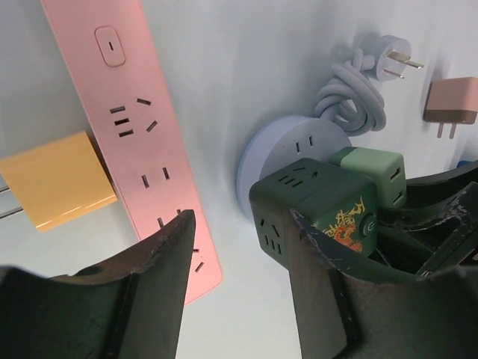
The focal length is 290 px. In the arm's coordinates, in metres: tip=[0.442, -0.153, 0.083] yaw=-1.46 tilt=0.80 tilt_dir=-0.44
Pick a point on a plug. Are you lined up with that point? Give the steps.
Plug: at (384, 166)
Spot straight below the gripper: (205, 195)
Offset right in the picture ≈ 0.105 m
Offset up in the picture ≈ 0.018 m
Picture right, in the arm's axes = (cos(yaw), sin(yaw)) = (cos(-1.46), sin(-1.46)) = (0.111, -0.994)
Picture up, in the arm's axes = (-sin(yaw), cos(yaw)) = (0.994, 0.111)
Move = offset right × picture right + offset up × picture up = 0.105 × (0.111, -0.994) + 0.018 × (0.994, 0.111) = (0.030, -0.102) m
Target = tip + move = (0.442, -0.153) + (0.030, -0.102) = (0.472, -0.255) m
Length of the move = √(0.030² + (-0.102)²) = 0.106 m
Lined up (within 0.02 m)? 0.106 ≥ 0.02, so no
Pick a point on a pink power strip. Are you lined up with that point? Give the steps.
Pink power strip: at (103, 37)
Spot straight below the gripper: (205, 195)
Offset right in the picture ≈ -0.052 m
Offset up in the picture ≈ 0.088 m
Picture right, in the arm's axes = (cos(yaw), sin(yaw)) = (cos(-1.46), sin(-1.46)) = (0.111, -0.994)
Picture up, in the arm's axes = (-sin(yaw), cos(yaw)) = (0.994, 0.111)
Move = offset right × picture right + offset up × picture up = -0.052 × (0.111, -0.994) + 0.088 × (0.994, 0.111) = (0.082, 0.061) m
Target = tip + move = (0.442, -0.153) + (0.082, 0.061) = (0.524, -0.092) m
Length of the move = √(0.082² + 0.061²) = 0.102 m
Lined up (within 0.02 m)? 0.102 ≥ 0.02, so no
